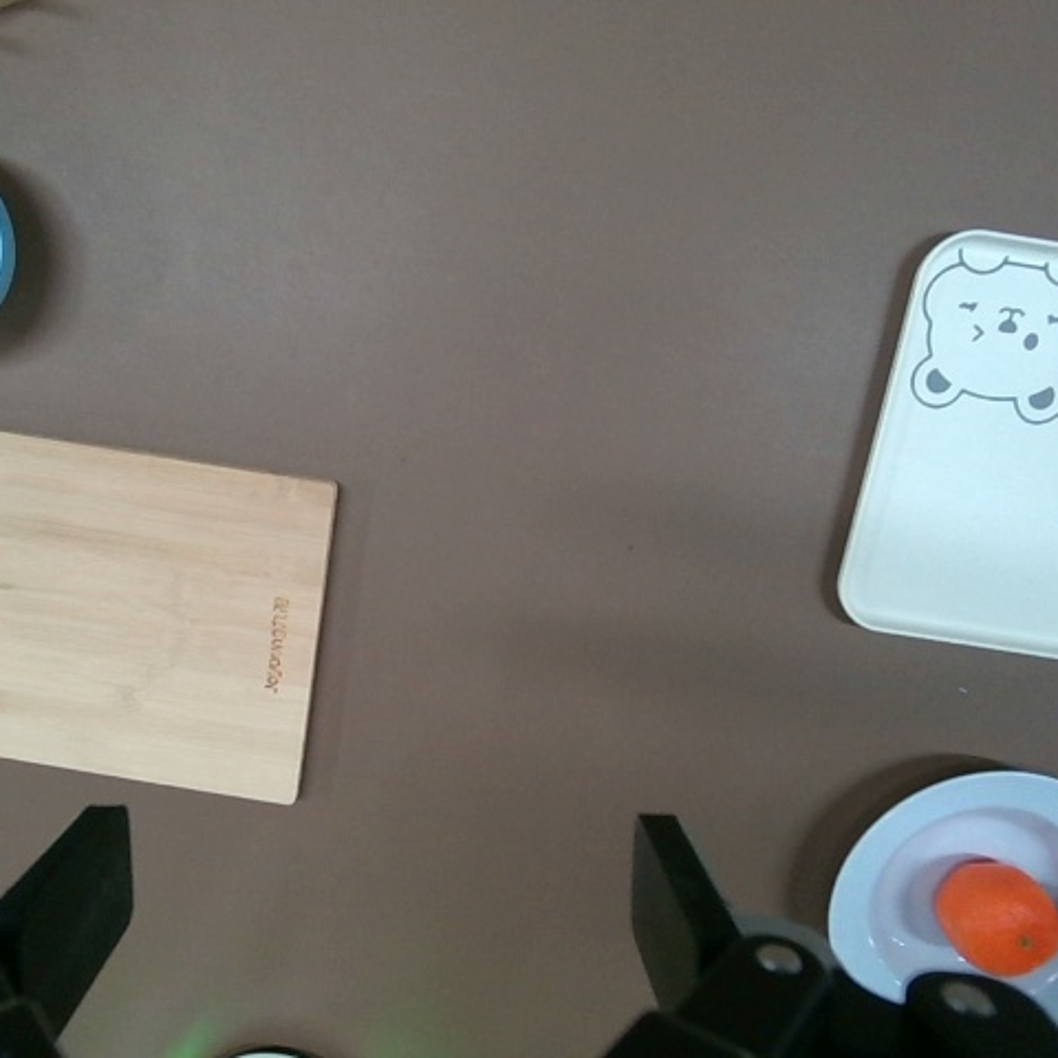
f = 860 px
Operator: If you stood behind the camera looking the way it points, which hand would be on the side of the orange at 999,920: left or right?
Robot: right
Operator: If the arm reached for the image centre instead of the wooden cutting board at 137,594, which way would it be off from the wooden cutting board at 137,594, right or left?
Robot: right
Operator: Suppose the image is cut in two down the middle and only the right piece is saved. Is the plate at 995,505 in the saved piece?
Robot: yes
